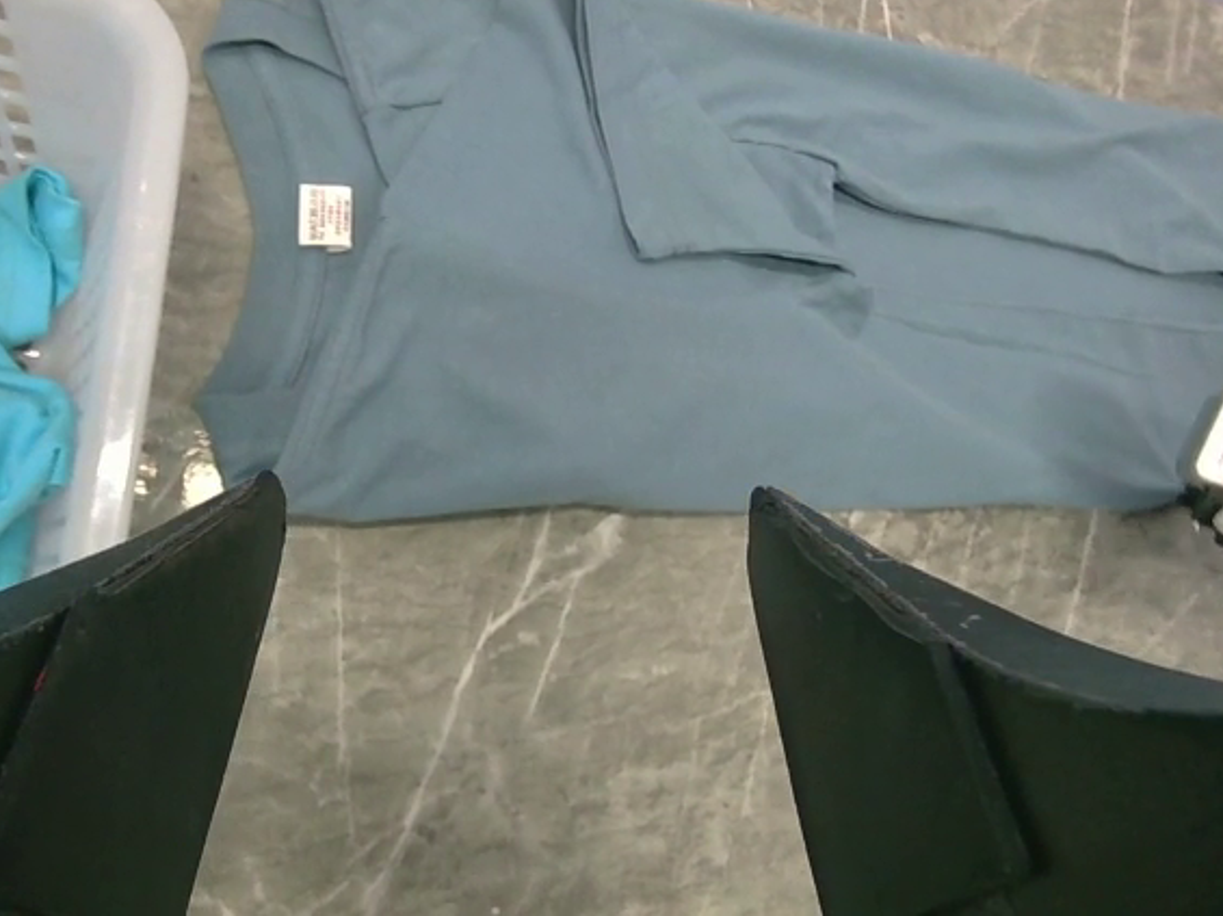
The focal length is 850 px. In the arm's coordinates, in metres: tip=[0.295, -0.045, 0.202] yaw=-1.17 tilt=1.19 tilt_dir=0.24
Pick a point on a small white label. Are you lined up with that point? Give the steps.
Small white label: pixel (325, 206)
Where the gripper would land, going straight down: (350, 576)
Offset right in the picture ≈ -0.022 m
Offset up in the picture ≈ 0.147 m
Picture right, in the arm's axes = (cos(yaw), sin(yaw)) = (cos(-1.17), sin(-1.17)) = (0.390, -0.921)
Picture up, in the arm's axes = (-sin(yaw), cos(yaw)) = (0.921, 0.390)
Move = offset right · picture right + offset up · picture up = -0.022 · (0.390, -0.921) + 0.147 · (0.921, 0.390) = (0.127, 0.078) m
Goal = tip + move = (0.295, -0.045) + (0.127, 0.078) = (0.422, 0.033) m
Length of the move = √(0.127² + 0.078²) = 0.149 m
Lined up (within 0.02 m)? 0.149 ≥ 0.02, so no
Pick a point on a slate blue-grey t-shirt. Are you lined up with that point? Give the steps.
Slate blue-grey t-shirt: pixel (687, 254)
Where the gripper would land, going straight down: (350, 576)
Offset right in the picture ≈ 0.146 m
Offset up in the picture ≈ 0.157 m
Picture right, in the arm's axes = (cos(yaw), sin(yaw)) = (cos(-1.17), sin(-1.17)) = (0.390, -0.921)
Picture up, in the arm's axes = (-sin(yaw), cos(yaw)) = (0.921, 0.390)
Move = offset right · picture right + offset up · picture up = 0.146 · (0.390, -0.921) + 0.157 · (0.921, 0.390) = (0.202, -0.073) m
Goal = tip + move = (0.295, -0.045) + (0.202, -0.073) = (0.497, -0.118) m
Length of the move = √(0.202² + (-0.073)²) = 0.215 m
Lined up (within 0.02 m)? 0.215 ≥ 0.02, so no
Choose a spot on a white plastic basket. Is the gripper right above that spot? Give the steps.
White plastic basket: pixel (14, 50)
Where the gripper would land, going straight down: (350, 576)
Offset right in the picture ≈ -0.119 m
Offset up in the picture ≈ 0.139 m
Picture right, in the arm's axes = (cos(yaw), sin(yaw)) = (cos(-1.17), sin(-1.17)) = (0.390, -0.921)
Picture up, in the arm's axes = (-sin(yaw), cos(yaw)) = (0.921, 0.390)
Move = offset right · picture right + offset up · picture up = -0.119 · (0.390, -0.921) + 0.139 · (0.921, 0.390) = (0.082, 0.164) m
Goal = tip + move = (0.295, -0.045) + (0.082, 0.164) = (0.377, 0.119) m
Length of the move = √(0.082² + 0.164²) = 0.183 m
Lined up (within 0.02 m)? 0.183 ≥ 0.02, so no
